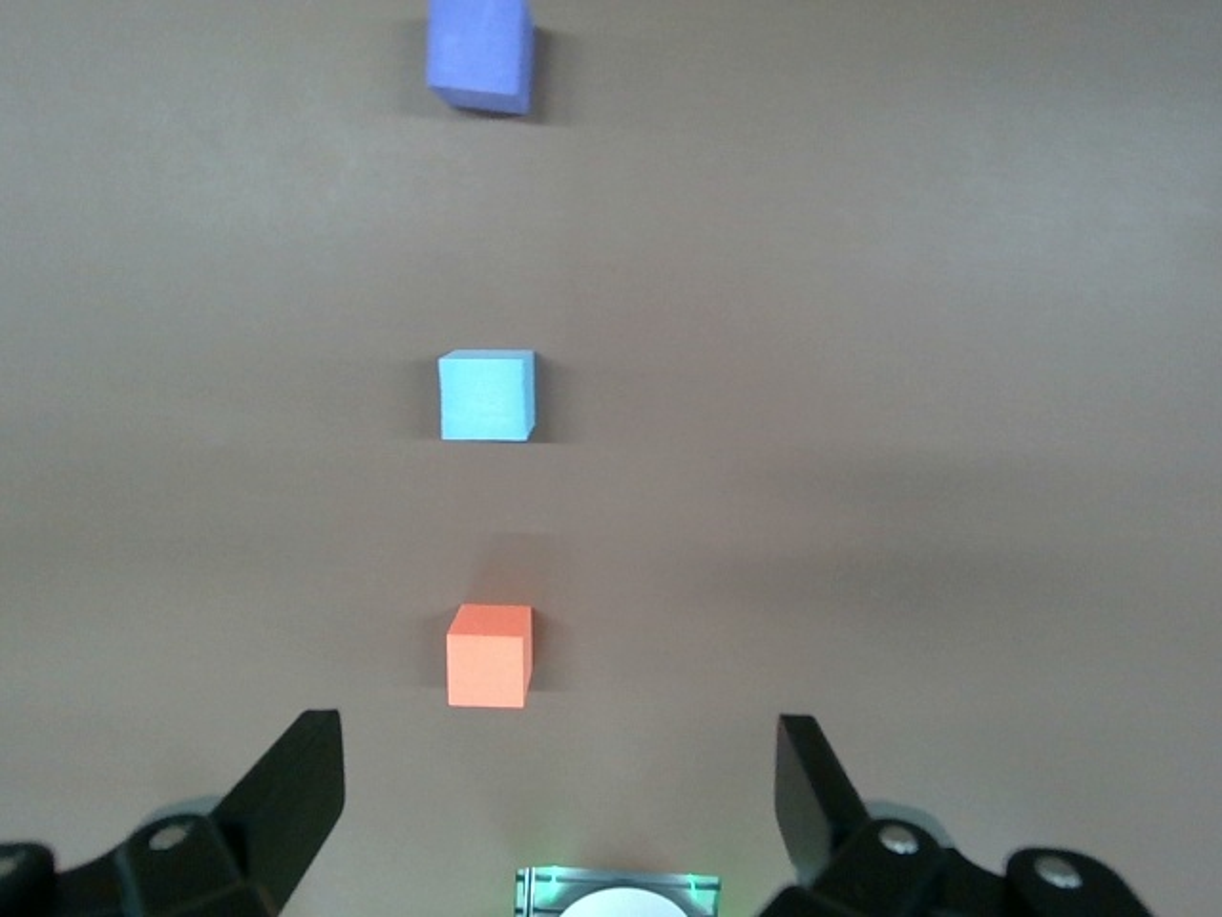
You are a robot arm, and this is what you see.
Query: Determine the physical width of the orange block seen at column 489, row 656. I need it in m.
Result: Roughly 0.068m.
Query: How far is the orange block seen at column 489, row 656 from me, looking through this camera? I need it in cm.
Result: Roughly 58.1cm.
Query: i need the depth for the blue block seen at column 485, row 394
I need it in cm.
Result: Roughly 52.4cm.
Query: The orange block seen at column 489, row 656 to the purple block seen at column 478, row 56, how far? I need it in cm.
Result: Roughly 42.8cm.
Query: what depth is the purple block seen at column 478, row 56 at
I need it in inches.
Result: Roughly 18.6in.
